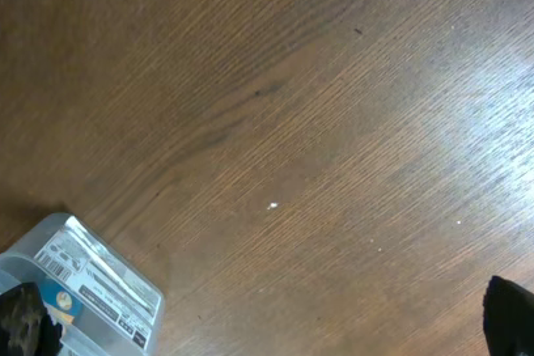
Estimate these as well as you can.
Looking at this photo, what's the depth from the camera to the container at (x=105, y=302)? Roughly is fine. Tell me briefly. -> Its depth is about 27cm.
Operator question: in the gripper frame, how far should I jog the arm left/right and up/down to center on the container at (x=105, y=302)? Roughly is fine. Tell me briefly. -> Move 9cm to the left and 13cm down.
